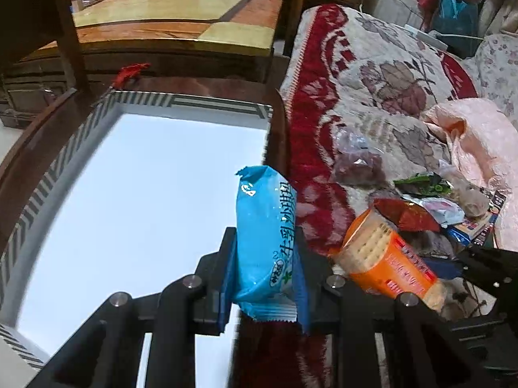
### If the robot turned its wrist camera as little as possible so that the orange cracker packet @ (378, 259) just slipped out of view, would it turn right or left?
left

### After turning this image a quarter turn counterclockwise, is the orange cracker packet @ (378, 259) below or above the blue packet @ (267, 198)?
above

